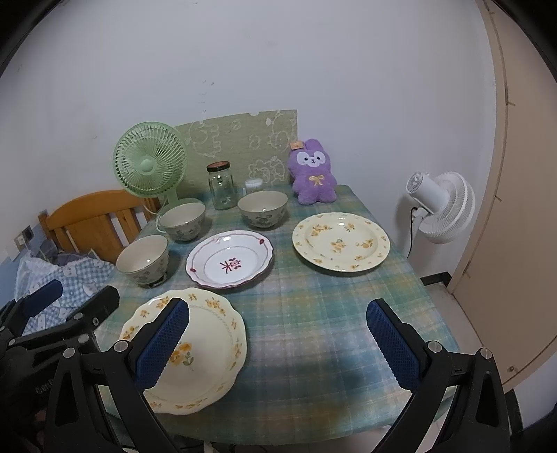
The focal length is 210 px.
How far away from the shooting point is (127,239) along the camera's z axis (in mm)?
818

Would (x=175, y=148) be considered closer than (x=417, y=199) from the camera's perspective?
Yes

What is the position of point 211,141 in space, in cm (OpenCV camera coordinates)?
(-22.2, -32.9, 65.6)

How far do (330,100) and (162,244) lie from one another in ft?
2.147

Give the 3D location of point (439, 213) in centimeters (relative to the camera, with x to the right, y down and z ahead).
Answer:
(57.6, -9.0, 59.7)

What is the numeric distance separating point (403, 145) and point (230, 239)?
723 mm

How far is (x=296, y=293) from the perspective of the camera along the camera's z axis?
0.358 m

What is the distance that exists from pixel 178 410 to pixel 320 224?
17.80 inches

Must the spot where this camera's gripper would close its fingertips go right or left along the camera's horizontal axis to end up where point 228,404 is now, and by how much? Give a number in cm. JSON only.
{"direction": "left", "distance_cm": 6.1}

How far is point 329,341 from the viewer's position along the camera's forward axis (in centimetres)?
27.7

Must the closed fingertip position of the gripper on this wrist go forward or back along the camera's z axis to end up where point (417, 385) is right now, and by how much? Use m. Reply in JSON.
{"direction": "back", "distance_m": 0.075}

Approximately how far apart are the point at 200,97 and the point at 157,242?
1.621 ft

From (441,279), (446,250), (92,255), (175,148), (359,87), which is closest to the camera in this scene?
(175,148)

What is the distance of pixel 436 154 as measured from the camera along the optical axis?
681mm

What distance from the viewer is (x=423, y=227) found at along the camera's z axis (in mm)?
669

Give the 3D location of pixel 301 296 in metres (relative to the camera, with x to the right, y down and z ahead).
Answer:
(0.042, 0.096, 0.353)

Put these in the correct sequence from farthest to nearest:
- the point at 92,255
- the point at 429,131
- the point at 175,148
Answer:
1. the point at 92,255
2. the point at 429,131
3. the point at 175,148

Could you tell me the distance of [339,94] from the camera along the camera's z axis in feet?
1.895

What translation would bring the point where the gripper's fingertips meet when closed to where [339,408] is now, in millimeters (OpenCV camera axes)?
(74, 168, 63)

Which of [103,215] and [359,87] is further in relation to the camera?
[103,215]

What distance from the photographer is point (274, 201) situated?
21.80 inches

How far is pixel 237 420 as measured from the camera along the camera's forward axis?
188 millimetres

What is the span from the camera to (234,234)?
0.475m

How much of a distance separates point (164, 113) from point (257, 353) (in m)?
0.756

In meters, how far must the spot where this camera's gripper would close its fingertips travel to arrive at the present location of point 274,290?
0.245

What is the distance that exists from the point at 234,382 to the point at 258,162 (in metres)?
0.654

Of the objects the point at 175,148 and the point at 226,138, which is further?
the point at 226,138
